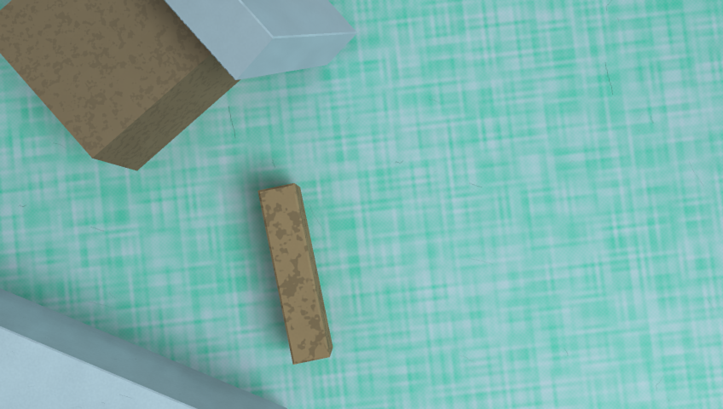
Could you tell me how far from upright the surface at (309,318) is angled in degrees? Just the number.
90
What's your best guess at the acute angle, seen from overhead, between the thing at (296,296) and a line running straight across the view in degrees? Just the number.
78
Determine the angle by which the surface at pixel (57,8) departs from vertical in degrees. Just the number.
90
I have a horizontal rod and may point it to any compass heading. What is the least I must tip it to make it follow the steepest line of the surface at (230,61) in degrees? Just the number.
24
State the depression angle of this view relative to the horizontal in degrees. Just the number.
87
